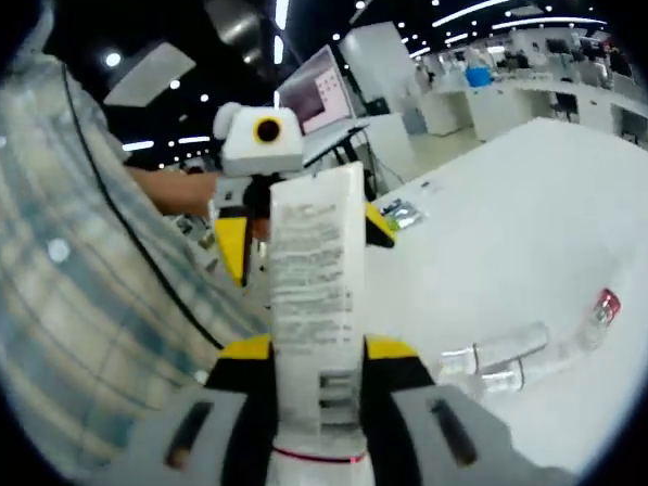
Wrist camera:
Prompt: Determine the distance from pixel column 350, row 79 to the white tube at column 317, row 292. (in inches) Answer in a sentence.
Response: The distance from pixel column 350, row 79 to the white tube at column 317, row 292 is 216.6 inches.

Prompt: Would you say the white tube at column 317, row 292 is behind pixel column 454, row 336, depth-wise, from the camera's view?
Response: No

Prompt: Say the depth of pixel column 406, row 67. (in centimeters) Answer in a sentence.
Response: Along the camera's viewing axis, pixel column 406, row 67 is 315.6 centimeters out.

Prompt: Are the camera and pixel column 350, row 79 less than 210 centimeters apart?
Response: No

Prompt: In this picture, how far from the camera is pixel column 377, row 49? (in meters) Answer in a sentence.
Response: Pixel column 377, row 49 appears at a camera distance of 3.031 meters.

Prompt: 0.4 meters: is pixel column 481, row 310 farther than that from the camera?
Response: No

